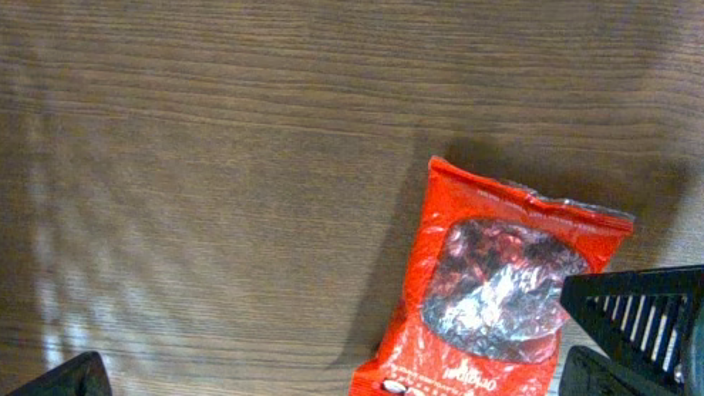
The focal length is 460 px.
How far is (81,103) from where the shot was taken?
11.21 inches

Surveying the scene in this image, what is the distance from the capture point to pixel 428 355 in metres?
0.26

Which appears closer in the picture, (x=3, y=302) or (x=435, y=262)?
(x=435, y=262)

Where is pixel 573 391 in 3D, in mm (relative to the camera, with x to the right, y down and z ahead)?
(43, 38, 90)

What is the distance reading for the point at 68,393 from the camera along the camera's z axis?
7.8cm

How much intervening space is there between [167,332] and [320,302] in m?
0.11

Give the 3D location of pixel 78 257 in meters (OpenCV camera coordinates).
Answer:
(-0.183, 0.039, 0.301)

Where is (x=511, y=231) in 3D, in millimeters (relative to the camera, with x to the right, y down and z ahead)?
(85, 18, 249)

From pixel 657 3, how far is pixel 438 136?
0.436 feet

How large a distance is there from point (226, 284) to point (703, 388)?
244 millimetres

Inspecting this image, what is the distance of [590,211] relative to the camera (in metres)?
0.25

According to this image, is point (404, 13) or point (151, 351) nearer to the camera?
point (404, 13)

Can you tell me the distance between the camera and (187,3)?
0.27 m

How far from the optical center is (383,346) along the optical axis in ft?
0.91

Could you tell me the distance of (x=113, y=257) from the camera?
0.983 ft

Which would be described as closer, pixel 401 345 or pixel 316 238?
pixel 401 345

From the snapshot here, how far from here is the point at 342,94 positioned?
0.892 ft

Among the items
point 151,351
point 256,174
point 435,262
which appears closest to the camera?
point 435,262

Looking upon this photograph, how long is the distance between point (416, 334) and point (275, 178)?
0.12 metres

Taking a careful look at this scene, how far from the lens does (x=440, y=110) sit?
269 mm

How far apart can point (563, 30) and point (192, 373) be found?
0.31m

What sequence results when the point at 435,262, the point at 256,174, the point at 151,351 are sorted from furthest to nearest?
the point at 151,351
the point at 256,174
the point at 435,262

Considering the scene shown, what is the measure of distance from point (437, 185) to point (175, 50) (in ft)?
0.57
